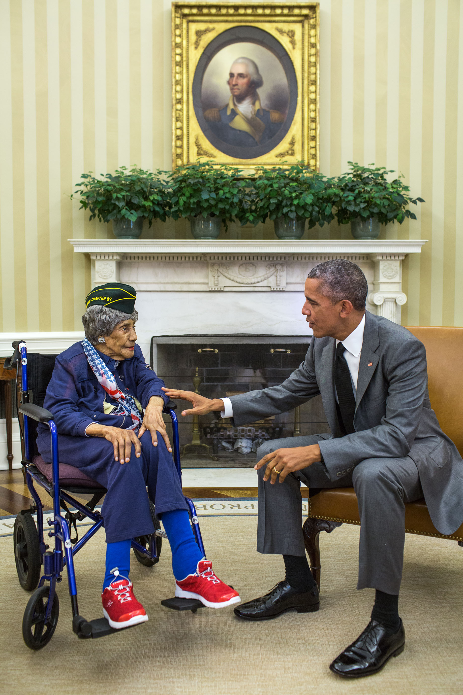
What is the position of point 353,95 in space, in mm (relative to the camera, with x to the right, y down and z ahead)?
(853, -1767, 3777)

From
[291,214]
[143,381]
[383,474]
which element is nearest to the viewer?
[383,474]

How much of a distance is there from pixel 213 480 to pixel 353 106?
274cm

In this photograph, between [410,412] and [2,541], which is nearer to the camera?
[410,412]

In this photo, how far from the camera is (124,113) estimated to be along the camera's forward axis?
3.73 m

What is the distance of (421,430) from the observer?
1.68 meters

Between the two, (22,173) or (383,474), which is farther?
(22,173)

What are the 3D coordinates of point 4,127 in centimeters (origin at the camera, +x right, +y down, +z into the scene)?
(-156, -151, 371)

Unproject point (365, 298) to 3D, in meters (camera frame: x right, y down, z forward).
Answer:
(0.43, -0.16, 1.73)

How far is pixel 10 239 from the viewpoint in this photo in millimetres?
3748

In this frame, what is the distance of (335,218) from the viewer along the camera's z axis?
3.79 metres

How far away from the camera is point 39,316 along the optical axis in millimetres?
3805

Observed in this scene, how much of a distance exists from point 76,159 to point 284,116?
4.84 ft

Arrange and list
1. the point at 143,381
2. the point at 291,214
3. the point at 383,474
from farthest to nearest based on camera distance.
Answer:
1. the point at 291,214
2. the point at 143,381
3. the point at 383,474

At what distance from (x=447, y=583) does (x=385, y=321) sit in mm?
1016

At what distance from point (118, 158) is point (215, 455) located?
2.16 meters

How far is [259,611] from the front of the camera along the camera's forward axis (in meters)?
1.71

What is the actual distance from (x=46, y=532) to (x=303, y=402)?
4.40ft

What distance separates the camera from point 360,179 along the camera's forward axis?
3547 millimetres

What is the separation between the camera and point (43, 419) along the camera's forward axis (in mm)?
1598

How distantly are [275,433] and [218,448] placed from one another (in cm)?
40

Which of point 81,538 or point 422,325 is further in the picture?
point 422,325

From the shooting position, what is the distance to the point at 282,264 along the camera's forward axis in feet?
12.1
